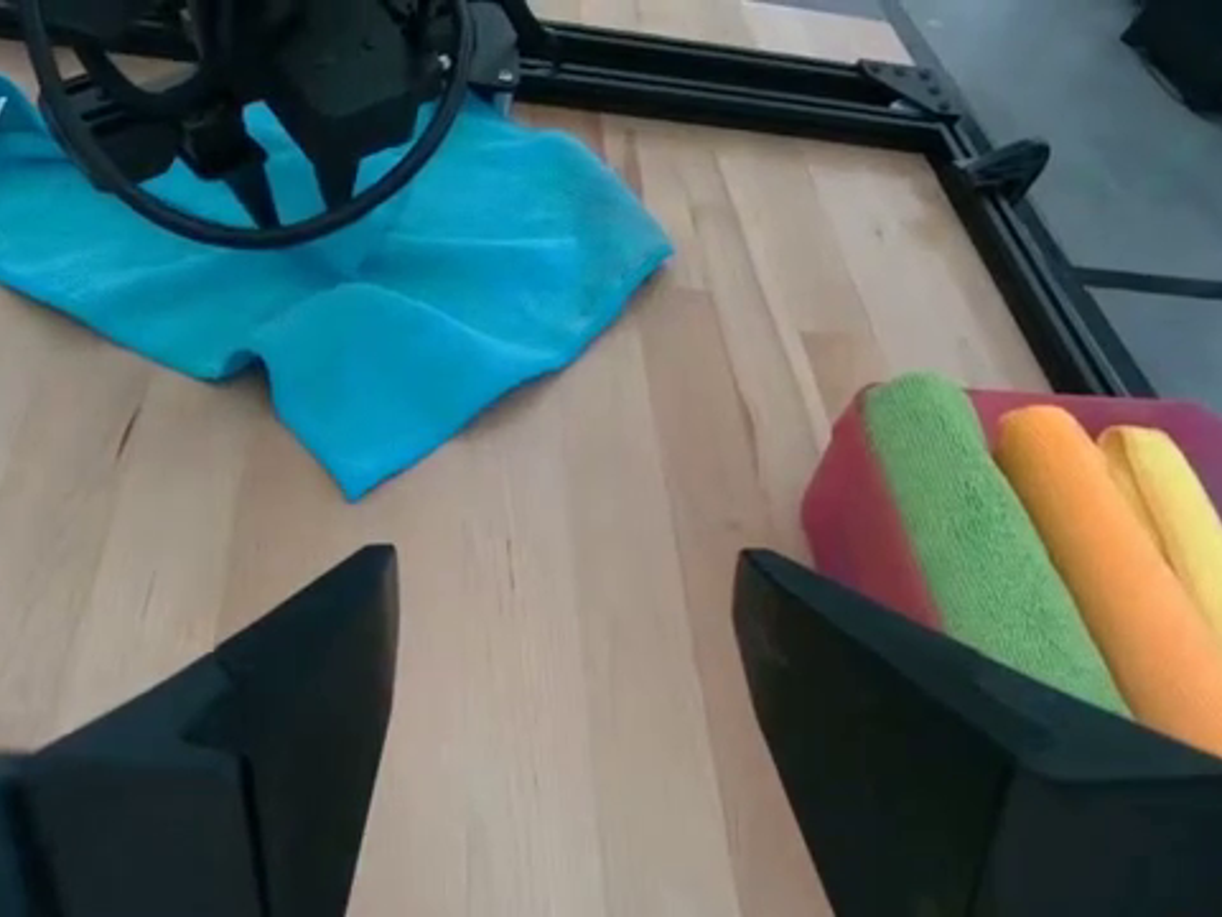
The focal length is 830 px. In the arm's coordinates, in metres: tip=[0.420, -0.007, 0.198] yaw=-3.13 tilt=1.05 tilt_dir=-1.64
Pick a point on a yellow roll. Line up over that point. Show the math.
Yellow roll: pixel (1213, 574)
Going straight down, the gripper lands at: (445, 908)
Error right in the picture: about 0.307 m
Error up in the picture: about 0.121 m
Picture right, in the arm's axes = (cos(yaw), sin(yaw)) = (cos(-3.13), sin(-3.13)) = (-1.000, -0.012)
Picture up, in the arm's axes = (-sin(yaw), cos(yaw)) = (0.012, -1.000)
Move = error right * picture right + error up * picture up = 0.307 * (-1.000, -0.012) + 0.121 * (0.012, -1.000) = (-0.306, -0.125) m
Goal = tip + move = (0.420, -0.007) + (-0.306, -0.125) = (0.114, -0.132) m
Distance to move = sqrt((-0.306)^2 + (-0.125)^2) = 0.331 m
Already lined up (within 0.02 m)? 0.331 >= 0.02, so no
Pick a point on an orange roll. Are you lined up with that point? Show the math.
Orange roll: pixel (1111, 574)
Going straight down, the gripper lands at: (445, 908)
Error right in the picture: about 0.243 m
Error up in the picture: about 0.107 m
Picture right, in the arm's axes = (cos(yaw), sin(yaw)) = (cos(-3.13), sin(-3.13)) = (-1.000, -0.012)
Picture up, in the arm's axes = (-sin(yaw), cos(yaw)) = (0.012, -1.000)
Move = error right * picture right + error up * picture up = 0.243 * (-1.000, -0.012) + 0.107 * (0.012, -1.000) = (-0.242, -0.110) m
Goal = tip + move = (0.420, -0.007) + (-0.242, -0.110) = (0.178, -0.117) m
Distance to move = sqrt((-0.242)^2 + (-0.110)^2) = 0.266 m
Lined up (within 0.02 m)? 0.266 >= 0.02, so no
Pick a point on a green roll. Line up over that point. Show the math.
Green roll: pixel (983, 546)
Going straight down, the gripper lands at: (445, 908)
Error right in the picture: about 0.185 m
Error up in the picture: about 0.109 m
Picture right, in the arm's axes = (cos(yaw), sin(yaw)) = (cos(-3.13), sin(-3.13)) = (-1.000, -0.012)
Picture up, in the arm's axes = (-sin(yaw), cos(yaw)) = (0.012, -1.000)
Move = error right * picture right + error up * picture up = 0.185 * (-1.000, -0.012) + 0.109 * (0.012, -1.000) = (-0.184, -0.111) m
Goal = tip + move = (0.420, -0.007) + (-0.184, -0.111) = (0.236, -0.118) m
Distance to move = sqrt((-0.184)^2 + (-0.111)^2) = 0.215 m
Already lined up (within 0.02 m)? 0.215 >= 0.02, so no
